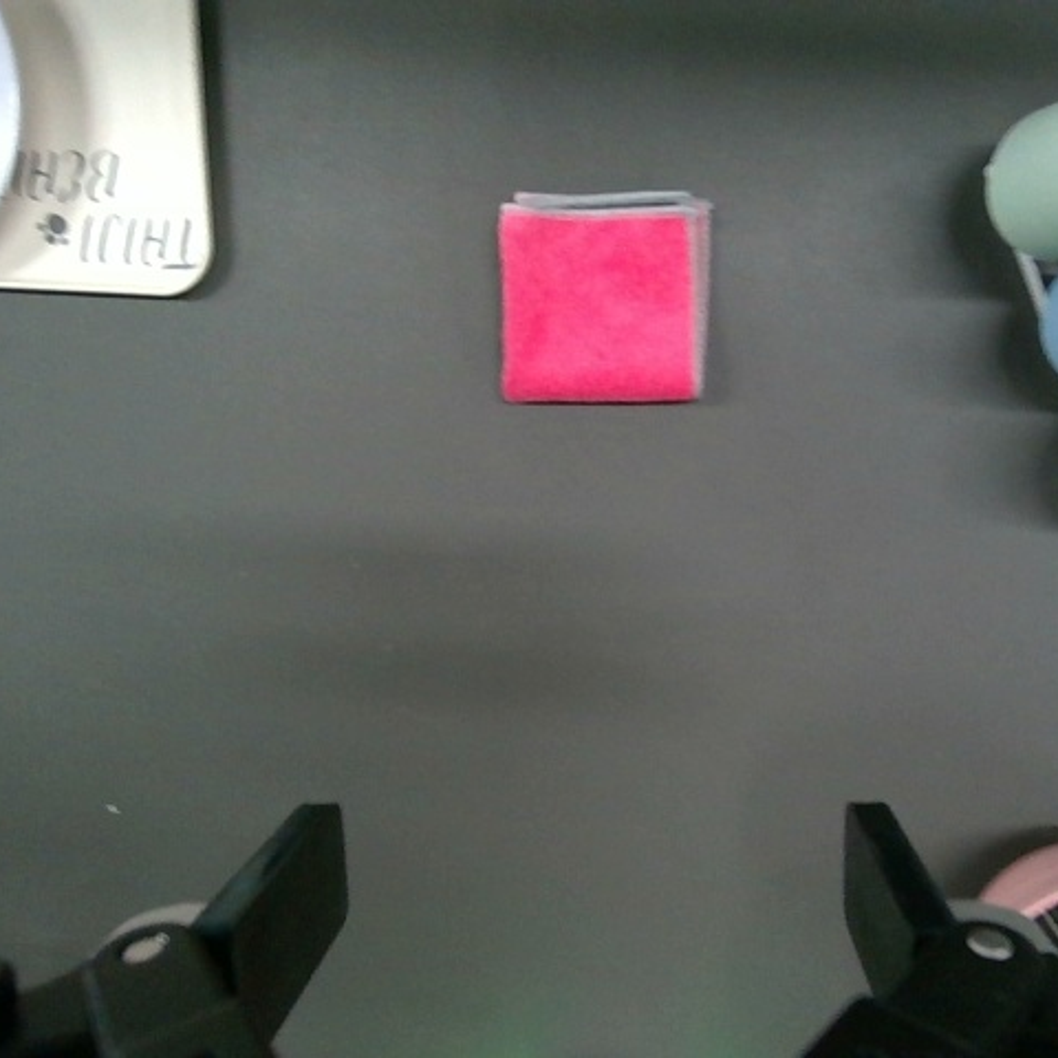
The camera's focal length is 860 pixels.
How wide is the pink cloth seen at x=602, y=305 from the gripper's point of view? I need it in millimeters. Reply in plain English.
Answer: From the image, the width of the pink cloth seen at x=602, y=305 is estimated at 124 millimeters.
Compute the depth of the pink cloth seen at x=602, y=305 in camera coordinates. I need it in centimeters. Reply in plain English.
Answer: The estimated depth of the pink cloth seen at x=602, y=305 from the camera is 50.6 centimeters.
